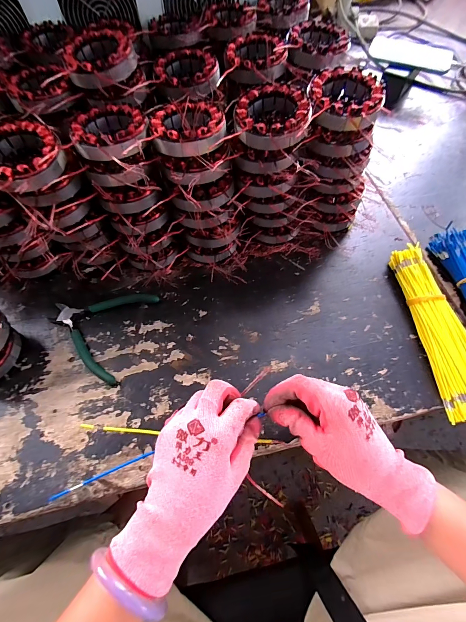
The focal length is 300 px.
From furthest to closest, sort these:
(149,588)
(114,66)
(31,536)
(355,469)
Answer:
(31,536) → (114,66) → (355,469) → (149,588)

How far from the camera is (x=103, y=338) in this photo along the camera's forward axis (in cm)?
40.8

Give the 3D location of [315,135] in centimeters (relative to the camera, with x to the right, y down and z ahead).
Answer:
(10.1, -21.6, 36.3)

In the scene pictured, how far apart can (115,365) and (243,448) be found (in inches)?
8.22

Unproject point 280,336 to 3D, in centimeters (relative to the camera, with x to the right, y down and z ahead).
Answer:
(6.5, 3.6, 40.4)

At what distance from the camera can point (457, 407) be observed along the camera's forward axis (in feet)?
1.118

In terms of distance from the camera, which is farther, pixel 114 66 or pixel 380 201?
pixel 380 201

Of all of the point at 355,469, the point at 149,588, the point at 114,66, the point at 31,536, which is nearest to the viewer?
the point at 149,588

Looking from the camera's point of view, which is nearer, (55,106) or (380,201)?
(55,106)

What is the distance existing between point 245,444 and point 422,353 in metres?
0.268

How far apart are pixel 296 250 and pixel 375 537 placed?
0.409 metres

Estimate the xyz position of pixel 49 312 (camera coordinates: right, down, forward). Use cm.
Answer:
(-26.5, 0.2, 42.5)

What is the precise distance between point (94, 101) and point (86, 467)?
450 mm

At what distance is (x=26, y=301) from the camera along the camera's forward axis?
17.21 inches

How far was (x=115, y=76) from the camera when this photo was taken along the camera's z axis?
1.181 feet

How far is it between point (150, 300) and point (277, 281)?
19.2 centimetres

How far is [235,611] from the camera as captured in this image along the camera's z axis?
0.407 meters

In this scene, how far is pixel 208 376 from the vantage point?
0.376 m

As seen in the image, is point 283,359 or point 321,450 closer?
point 321,450

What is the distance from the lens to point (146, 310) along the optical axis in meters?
0.428

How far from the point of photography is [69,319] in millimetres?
411

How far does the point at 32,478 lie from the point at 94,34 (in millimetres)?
534

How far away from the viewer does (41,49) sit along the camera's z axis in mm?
437
